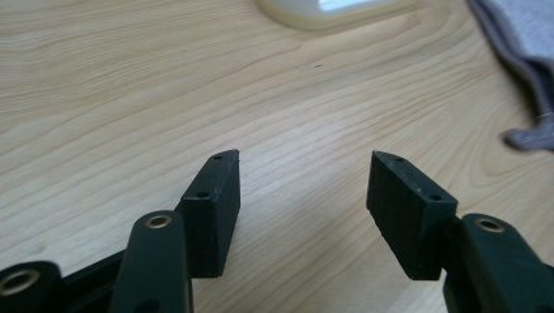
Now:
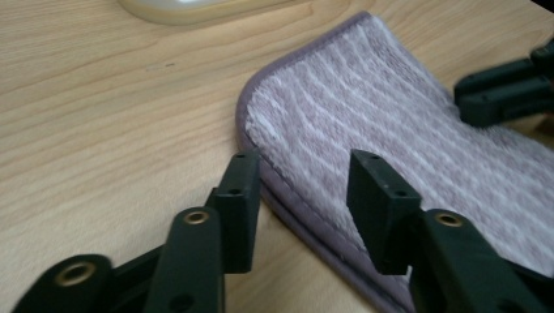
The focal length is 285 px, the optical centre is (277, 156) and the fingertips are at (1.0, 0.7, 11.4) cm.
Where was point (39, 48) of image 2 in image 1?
[214, 49]
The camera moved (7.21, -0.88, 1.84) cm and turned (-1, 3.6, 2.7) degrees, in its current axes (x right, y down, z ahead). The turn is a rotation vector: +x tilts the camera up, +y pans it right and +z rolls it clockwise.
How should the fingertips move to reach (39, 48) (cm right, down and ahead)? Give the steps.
In image 1: (214, 49)
Lens distortion: small
Without the rotation = (214, 49) rotated by (1, -3.6, -2.7) degrees = (189, 45)
Parallax in x = 189 - 39 = 150 px
Pixels from centre = 189 - 277 = -88 px
Depth = (focal length * move right - pixels from centre * move ahead) / parallax = (285 * 7.21 - (-88) * 1.84) / 150 = (2054.85 - (-161.92)) / 150 = 2216.77 / 150 = 14.8 cm
Right of the camera ~ -12.5 cm
Down from the camera ~ -5.7 cm
Offset = (right, down, depth) - fingertips = (-12.5, -5.7, 14.8) - (1.0, 0.7, 11.4) = (-13.5, -6.4, 3.4) cm
Between the fingers? no
